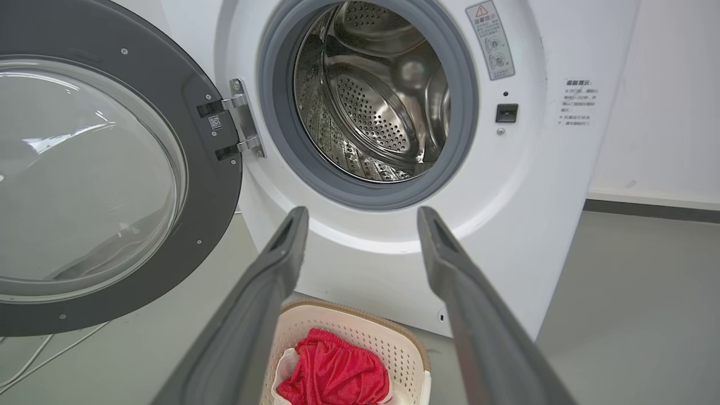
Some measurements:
Question: What distance is the door located at 85,169 from the camera at in cm?
Answer: 36.1

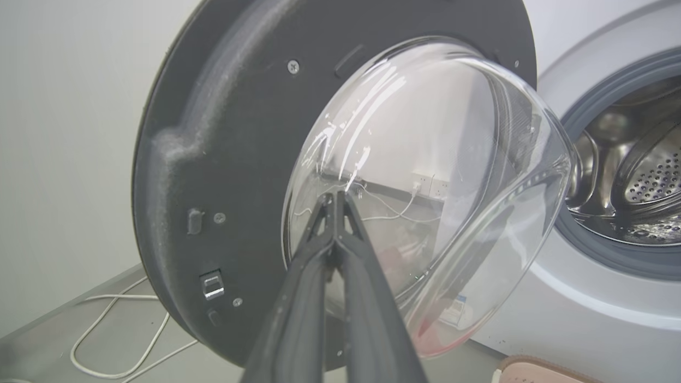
Question: What distance is the spot at pixel 551,340 from the camera at in cm?
Answer: 52.4

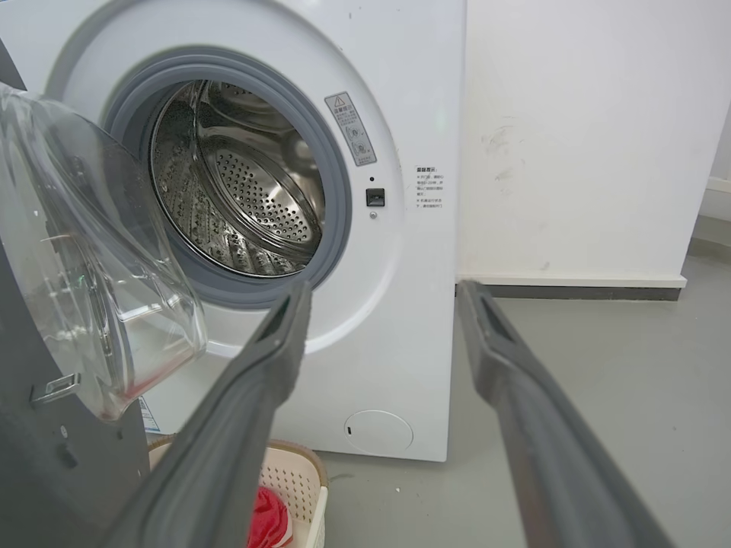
Question: What distance is the dark skirting strip located at 570,291 from the camera at in cm?
Answer: 107.6

